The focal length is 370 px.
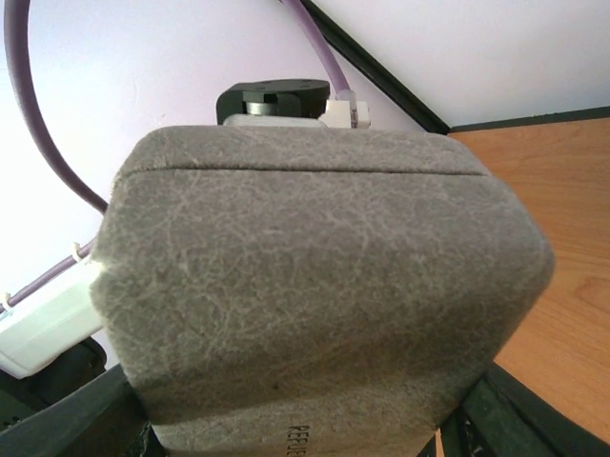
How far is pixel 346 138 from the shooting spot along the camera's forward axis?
0.07 metres

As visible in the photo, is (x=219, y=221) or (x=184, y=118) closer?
(x=219, y=221)

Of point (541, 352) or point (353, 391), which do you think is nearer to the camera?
point (353, 391)

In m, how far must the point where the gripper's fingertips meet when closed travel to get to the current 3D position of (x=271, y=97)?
0.16

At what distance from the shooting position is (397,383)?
0.220ft

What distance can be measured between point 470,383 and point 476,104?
2.192ft

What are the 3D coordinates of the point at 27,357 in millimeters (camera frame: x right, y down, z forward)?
(-232, 110, 308)

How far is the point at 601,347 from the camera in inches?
11.46

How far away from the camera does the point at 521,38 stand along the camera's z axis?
449mm

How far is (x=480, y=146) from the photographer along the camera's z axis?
0.61 metres

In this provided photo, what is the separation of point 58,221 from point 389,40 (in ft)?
2.22

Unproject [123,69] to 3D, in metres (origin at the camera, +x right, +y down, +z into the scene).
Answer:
(-0.329, -0.286, 0.670)

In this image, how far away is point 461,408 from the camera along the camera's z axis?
6.1 centimetres

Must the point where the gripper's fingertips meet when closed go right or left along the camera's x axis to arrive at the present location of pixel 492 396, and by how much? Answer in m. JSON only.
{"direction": "right", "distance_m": 0.033}

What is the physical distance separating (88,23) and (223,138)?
767 millimetres

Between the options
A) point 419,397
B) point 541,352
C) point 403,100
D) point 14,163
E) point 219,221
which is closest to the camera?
point 219,221

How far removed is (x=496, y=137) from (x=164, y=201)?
2.087ft

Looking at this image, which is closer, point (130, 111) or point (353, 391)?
point (353, 391)

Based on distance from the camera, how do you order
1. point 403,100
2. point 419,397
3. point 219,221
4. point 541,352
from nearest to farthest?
point 219,221 → point 419,397 → point 541,352 → point 403,100

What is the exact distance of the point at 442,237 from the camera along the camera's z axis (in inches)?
2.06

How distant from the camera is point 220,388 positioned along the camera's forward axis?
62 millimetres

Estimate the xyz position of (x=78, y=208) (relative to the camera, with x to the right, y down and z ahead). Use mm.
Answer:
(-415, -32, 679)

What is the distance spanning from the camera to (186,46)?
0.68 m

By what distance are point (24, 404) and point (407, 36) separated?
0.68 metres

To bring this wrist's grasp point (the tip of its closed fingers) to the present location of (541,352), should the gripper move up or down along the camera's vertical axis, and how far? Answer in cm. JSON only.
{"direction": "down", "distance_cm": 8.0}

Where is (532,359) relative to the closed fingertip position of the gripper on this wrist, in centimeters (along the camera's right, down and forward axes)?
(20.3, 8.7, 23.6)

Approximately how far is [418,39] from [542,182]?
0.30 meters
